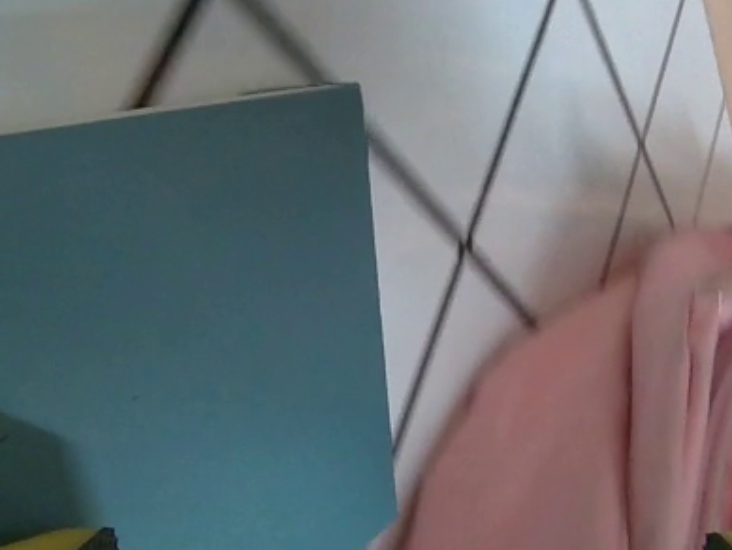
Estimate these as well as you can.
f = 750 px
<question>How far apart, point to point, are the spot at 53,48 and the spot at 32,349? Report lengths in cm.</question>
<answer>roughly 4 cm</answer>
<question>From where this photo was taken, how far away is the spot at 63,445? Report lengths in cm.</question>
<answer>roughly 10 cm</answer>
<question>Quick one: depth of the spot at 53,48? Report lengths in cm.</question>
<answer>roughly 10 cm</answer>
